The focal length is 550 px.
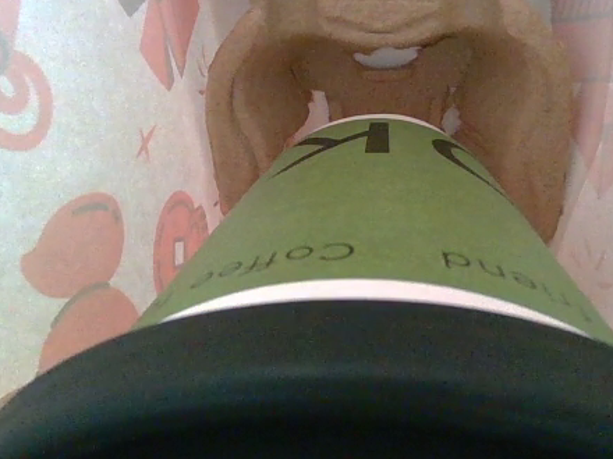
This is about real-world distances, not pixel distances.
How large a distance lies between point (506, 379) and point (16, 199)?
0.289 feet

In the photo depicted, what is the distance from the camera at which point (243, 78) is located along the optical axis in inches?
6.35

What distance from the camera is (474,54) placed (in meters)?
0.167

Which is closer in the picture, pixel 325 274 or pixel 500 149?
pixel 325 274

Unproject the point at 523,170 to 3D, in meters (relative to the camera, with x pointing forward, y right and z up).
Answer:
(0.160, 0.065, 0.018)

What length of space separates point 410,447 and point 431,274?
0.063ft

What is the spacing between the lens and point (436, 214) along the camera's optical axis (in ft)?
0.260

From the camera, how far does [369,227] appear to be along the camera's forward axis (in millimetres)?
73

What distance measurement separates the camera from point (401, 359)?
1.91 inches

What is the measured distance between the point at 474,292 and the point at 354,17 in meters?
0.105

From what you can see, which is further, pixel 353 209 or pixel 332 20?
pixel 332 20

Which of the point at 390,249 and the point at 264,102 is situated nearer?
the point at 390,249

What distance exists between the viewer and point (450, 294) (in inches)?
2.31

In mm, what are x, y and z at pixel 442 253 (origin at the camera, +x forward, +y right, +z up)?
(68, 17, -3)

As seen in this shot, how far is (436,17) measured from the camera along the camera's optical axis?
14.0 centimetres

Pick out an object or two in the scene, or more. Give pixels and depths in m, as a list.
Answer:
- takeout coffee (368, 217): 0.077 m

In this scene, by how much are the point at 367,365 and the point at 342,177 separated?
1.97 inches

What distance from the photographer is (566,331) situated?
5.4 centimetres
